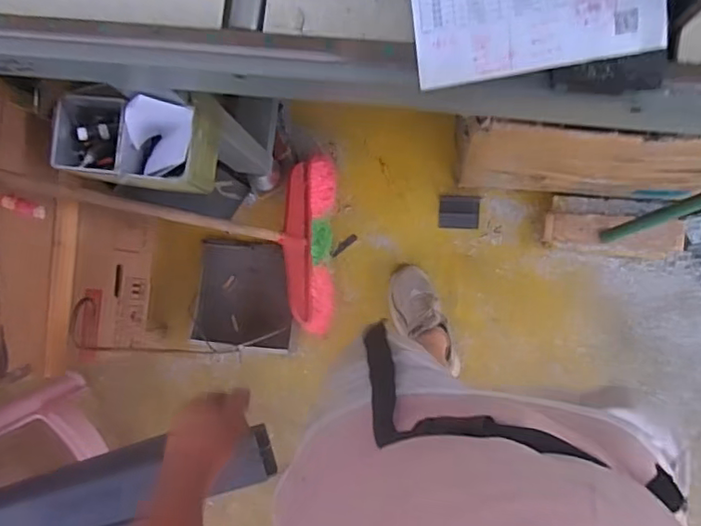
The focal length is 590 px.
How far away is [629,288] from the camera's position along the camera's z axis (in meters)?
1.344

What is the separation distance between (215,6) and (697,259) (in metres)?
1.154

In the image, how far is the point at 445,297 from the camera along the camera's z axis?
138.6cm

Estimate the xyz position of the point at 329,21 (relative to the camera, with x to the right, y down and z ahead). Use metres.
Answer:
(-0.023, -0.246, 0.613)

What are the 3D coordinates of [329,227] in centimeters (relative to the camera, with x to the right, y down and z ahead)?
(-5.1, -8.1, 134.4)

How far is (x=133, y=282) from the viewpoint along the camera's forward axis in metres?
1.219

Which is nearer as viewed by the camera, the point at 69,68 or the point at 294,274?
the point at 69,68

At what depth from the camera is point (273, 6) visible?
0.618m

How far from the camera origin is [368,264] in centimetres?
140.6

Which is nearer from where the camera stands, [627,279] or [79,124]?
[79,124]

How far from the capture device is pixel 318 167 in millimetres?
1345

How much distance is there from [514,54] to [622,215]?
2.936ft

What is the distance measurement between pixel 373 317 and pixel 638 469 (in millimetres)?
964

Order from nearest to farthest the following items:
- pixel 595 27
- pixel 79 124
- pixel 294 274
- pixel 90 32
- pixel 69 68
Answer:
pixel 595 27 < pixel 90 32 < pixel 69 68 < pixel 79 124 < pixel 294 274

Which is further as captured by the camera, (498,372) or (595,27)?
(498,372)

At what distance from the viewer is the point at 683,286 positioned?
131.8 centimetres

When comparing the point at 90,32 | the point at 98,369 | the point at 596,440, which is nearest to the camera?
the point at 596,440

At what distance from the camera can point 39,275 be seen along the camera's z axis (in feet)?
2.928

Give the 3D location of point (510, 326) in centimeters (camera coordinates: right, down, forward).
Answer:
(36.5, 14.8, 136.8)

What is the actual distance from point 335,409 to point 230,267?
888 mm

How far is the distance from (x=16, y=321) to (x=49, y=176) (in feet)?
0.755

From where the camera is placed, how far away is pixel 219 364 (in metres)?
1.426

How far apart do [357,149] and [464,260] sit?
14.15 inches
